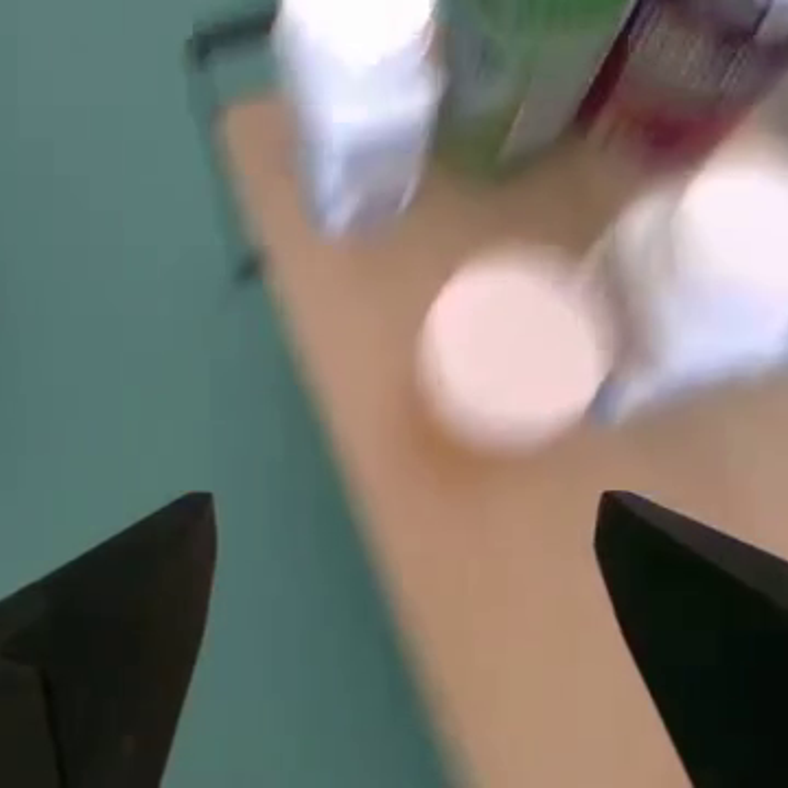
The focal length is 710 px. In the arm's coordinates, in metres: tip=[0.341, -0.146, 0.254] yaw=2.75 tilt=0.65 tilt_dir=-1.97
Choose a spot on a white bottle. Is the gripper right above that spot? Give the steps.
White bottle: at (355, 44)
Where the gripper would land: (351, 583)
Error right in the picture ≈ -0.005 m
Error up in the picture ≈ 0.120 m
Picture right, in the arm's axes = (cos(yaw), sin(yaw)) = (cos(2.75), sin(2.75)) = (-0.924, 0.382)
Picture up, in the arm's axes = (-sin(yaw), cos(yaw)) = (-0.382, -0.924)
Move = error right × picture right + error up × picture up = -0.005 × (-0.924, 0.382) + 0.120 × (-0.382, -0.924) = (-0.041, -0.113) m
Goal = tip + move = (0.341, -0.146) + (-0.041, -0.113) = (0.300, -0.259) m
Distance to move = √((-0.041)² + (-0.113)²) = 0.120 m
Lined up (within 0.02 m)? 0.120 ≥ 0.02, so no
